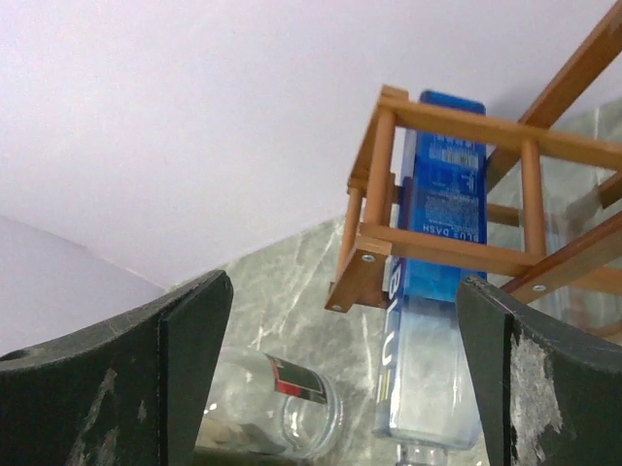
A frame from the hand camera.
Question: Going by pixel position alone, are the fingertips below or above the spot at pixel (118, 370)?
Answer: Above

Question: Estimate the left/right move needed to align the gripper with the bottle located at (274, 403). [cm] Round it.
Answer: Left by 8 cm

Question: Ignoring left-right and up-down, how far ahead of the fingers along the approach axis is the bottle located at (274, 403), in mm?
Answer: Roughly 50 mm

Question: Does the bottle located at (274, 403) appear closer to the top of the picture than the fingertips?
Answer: No

